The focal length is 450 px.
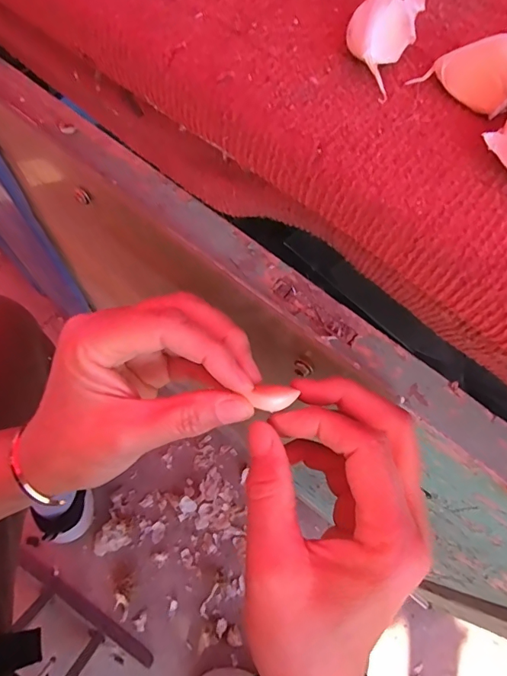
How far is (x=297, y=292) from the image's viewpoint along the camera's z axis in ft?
0.854

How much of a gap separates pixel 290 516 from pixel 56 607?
2.324 feet

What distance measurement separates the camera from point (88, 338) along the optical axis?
0.209 meters

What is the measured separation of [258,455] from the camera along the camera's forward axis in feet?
0.677

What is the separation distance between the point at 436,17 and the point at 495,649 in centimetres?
92.0

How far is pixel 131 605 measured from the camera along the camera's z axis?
735 millimetres

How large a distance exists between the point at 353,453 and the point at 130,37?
195 millimetres

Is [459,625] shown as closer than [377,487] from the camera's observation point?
No

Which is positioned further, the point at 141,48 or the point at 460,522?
the point at 460,522

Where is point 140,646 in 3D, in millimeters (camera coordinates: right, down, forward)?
(-178, 488, 709)

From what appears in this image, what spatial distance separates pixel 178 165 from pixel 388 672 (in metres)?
0.839

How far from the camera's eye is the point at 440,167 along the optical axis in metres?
0.156

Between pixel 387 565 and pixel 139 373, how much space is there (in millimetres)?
155

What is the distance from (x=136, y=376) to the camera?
0.252 m

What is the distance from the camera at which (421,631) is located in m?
0.750

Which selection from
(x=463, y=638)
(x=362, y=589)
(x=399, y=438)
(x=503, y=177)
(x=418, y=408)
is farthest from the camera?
(x=463, y=638)

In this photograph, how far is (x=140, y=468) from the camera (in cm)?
81.3

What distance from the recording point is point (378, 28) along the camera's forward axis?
6.27 inches

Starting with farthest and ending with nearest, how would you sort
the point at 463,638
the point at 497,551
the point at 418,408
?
the point at 463,638, the point at 497,551, the point at 418,408

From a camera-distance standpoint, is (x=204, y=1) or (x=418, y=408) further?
(x=418, y=408)

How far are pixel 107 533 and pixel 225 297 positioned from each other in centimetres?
62.7

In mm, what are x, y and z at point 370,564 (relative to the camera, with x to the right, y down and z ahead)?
(45, 88, 175)

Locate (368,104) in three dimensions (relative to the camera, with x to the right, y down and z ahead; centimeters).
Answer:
(4.2, -8.5, 16.5)
